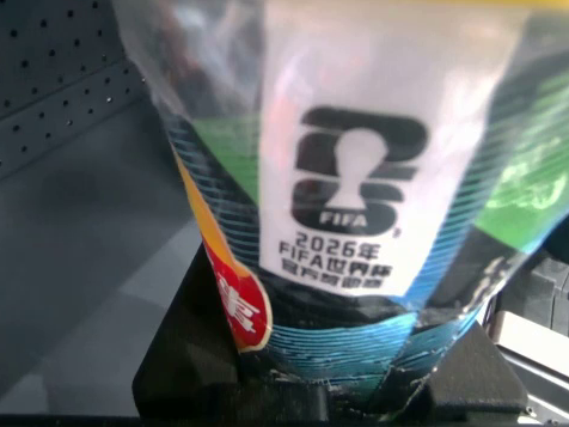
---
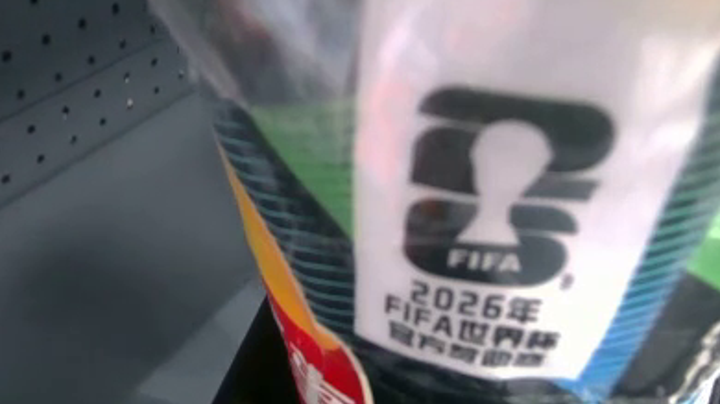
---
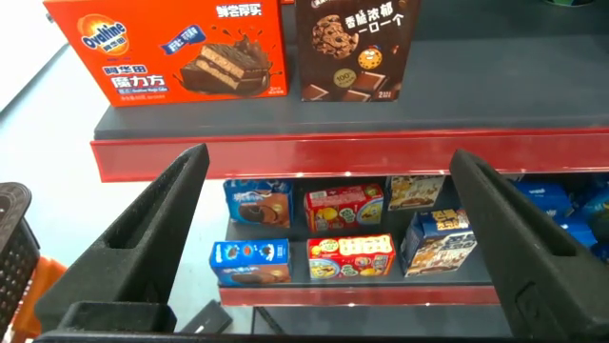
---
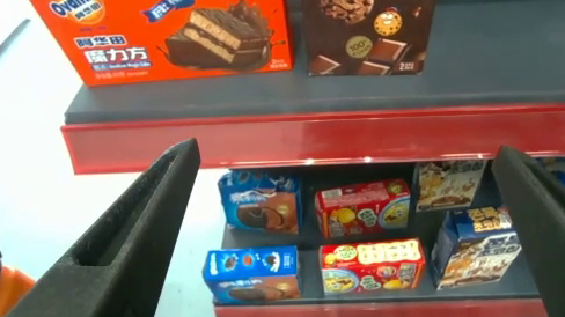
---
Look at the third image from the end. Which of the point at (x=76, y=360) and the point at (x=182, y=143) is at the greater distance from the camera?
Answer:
The point at (x=182, y=143).
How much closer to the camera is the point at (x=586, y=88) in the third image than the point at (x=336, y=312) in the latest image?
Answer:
0.277 m.
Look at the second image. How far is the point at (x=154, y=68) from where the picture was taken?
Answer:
Approximately 0.439 m.
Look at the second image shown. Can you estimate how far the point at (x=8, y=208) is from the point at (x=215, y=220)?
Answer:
Approximately 0.118 m.
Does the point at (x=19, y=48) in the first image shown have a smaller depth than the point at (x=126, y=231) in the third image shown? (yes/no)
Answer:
No.
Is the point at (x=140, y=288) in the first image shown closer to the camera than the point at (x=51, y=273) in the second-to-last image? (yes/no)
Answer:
Yes.
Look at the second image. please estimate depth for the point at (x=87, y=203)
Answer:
Approximately 0.382 m.
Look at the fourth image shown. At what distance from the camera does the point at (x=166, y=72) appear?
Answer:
Approximately 0.310 m.
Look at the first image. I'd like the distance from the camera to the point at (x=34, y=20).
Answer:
Approximately 0.287 m.
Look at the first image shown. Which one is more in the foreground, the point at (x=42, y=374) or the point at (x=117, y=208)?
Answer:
The point at (x=42, y=374).
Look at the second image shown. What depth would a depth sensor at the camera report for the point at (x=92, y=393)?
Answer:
Approximately 0.298 m.
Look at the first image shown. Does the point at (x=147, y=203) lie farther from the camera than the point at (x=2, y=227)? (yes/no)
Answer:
Yes.
